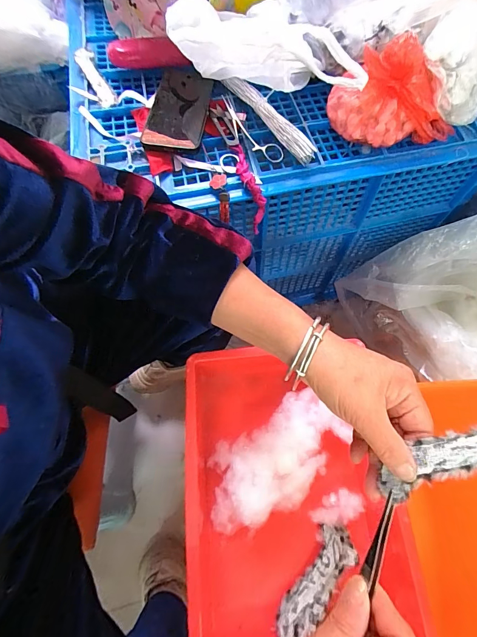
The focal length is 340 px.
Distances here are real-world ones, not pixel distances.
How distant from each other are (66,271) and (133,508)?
2.154 feet

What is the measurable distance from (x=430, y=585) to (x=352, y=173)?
1.656ft

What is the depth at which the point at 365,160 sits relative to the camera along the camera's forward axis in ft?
1.391

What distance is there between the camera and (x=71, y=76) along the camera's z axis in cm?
48.2

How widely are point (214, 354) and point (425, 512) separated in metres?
0.327

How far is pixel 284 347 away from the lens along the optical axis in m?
0.299

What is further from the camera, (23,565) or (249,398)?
(249,398)

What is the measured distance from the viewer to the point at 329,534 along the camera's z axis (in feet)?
1.535

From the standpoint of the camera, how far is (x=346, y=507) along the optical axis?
0.475 m

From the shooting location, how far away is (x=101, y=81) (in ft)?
1.568

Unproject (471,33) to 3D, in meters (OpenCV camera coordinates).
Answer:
(0.300, -0.365, 0.356)

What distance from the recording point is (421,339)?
22.28 inches

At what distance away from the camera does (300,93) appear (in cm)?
47.6

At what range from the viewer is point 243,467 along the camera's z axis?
43.2 centimetres

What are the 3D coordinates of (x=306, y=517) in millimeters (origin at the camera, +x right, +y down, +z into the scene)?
(93, 248, 476)

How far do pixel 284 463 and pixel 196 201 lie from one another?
34.6 cm

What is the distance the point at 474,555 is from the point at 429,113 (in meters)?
0.530

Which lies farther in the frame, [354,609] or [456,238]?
[456,238]

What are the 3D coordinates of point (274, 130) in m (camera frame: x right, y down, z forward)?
(0.053, -0.267, 0.432)

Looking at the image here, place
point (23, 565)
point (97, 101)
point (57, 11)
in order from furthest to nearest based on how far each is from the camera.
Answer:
point (57, 11) → point (97, 101) → point (23, 565)

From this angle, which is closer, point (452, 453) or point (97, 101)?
point (452, 453)

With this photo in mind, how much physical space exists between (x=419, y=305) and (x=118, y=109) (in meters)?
0.574

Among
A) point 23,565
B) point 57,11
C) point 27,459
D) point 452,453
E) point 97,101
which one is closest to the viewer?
point 452,453
